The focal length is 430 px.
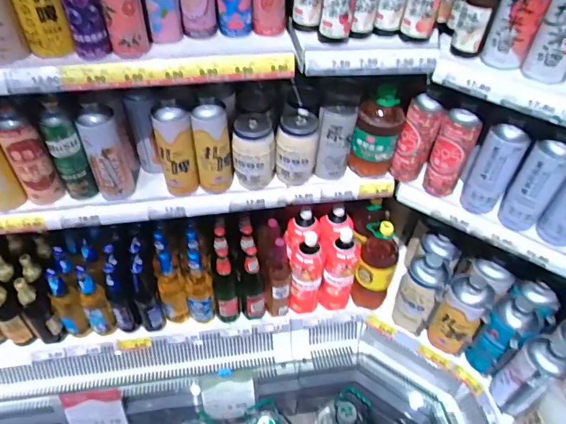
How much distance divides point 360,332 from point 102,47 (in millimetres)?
1123

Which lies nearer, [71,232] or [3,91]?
[3,91]

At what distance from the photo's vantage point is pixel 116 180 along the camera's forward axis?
0.997 metres

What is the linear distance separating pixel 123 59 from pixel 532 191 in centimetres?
90.2

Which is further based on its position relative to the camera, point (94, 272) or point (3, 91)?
point (94, 272)

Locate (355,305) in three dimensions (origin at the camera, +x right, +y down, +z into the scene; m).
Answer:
(0.234, 0.305, 1.411)

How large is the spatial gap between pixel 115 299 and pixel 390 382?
33.37 inches

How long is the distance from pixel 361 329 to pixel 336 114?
0.743 metres

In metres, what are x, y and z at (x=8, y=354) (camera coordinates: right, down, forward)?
(-0.798, 0.416, 1.226)

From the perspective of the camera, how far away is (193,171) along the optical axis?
3.320 feet

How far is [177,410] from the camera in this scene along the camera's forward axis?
4.499 ft

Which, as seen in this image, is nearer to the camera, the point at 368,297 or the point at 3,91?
the point at 3,91

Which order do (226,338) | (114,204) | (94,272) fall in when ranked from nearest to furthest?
1. (114,204)
2. (94,272)
3. (226,338)

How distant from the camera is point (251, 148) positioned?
99.1 cm

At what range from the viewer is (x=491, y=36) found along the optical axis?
0.861 m

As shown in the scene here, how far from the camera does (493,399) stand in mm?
1250

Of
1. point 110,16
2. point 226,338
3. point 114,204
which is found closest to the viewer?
point 110,16

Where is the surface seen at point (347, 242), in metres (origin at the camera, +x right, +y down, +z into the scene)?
(0.174, 0.082, 1.181)

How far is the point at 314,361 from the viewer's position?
138.0 centimetres

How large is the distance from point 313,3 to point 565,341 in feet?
3.615

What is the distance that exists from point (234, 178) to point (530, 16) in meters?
0.709

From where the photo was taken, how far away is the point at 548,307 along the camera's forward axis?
1.250 meters

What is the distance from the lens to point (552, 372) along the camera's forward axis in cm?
108.9
